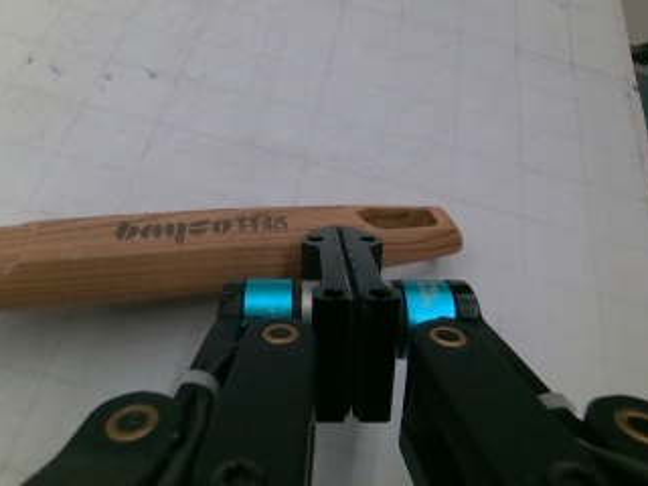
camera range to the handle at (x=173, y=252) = 97mm
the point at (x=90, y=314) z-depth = 106mm
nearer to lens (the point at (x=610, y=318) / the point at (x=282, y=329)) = the point at (x=282, y=329)
